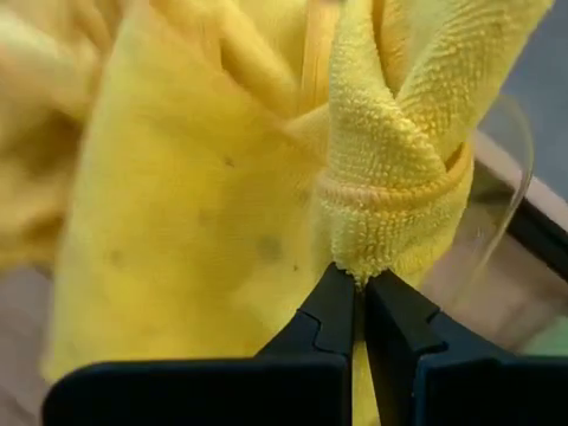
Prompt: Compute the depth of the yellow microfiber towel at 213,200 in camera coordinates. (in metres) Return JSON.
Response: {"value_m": 0.15}

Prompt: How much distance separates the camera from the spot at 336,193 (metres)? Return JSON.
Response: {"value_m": 0.10}

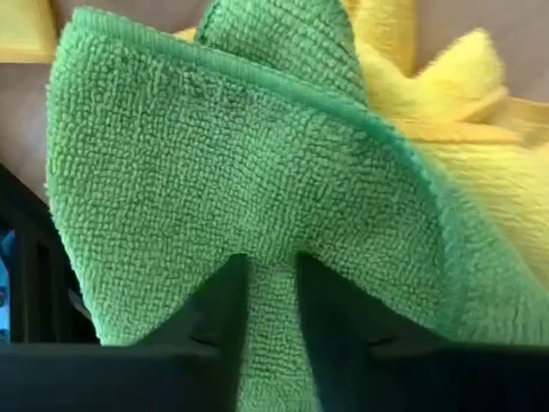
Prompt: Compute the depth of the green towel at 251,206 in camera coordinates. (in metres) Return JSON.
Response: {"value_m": 0.10}

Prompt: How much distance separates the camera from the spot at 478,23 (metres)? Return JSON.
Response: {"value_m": 0.12}

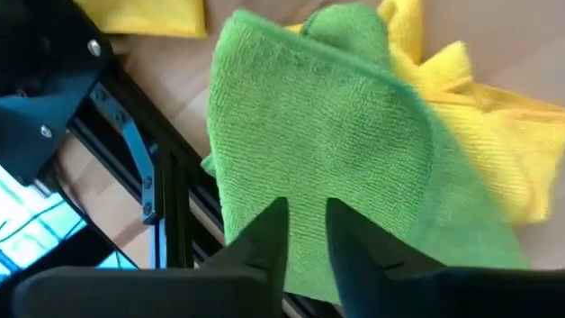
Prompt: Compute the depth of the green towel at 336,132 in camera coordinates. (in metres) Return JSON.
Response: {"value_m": 0.13}

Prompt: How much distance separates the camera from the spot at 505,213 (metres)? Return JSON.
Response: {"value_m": 0.14}

